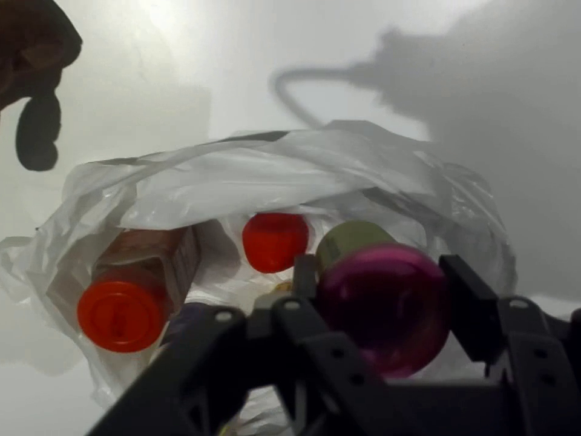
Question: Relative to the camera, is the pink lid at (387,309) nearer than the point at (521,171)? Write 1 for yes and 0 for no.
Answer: 1

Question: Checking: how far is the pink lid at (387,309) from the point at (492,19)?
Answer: About 22.2 centimeters apart.

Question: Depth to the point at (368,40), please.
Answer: Approximately 28.2 centimeters.

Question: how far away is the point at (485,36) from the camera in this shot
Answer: 28.2 centimeters or so.

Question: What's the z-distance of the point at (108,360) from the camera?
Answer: The depth is 28.3 centimeters.

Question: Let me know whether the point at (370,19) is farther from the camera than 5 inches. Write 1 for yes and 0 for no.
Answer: 1

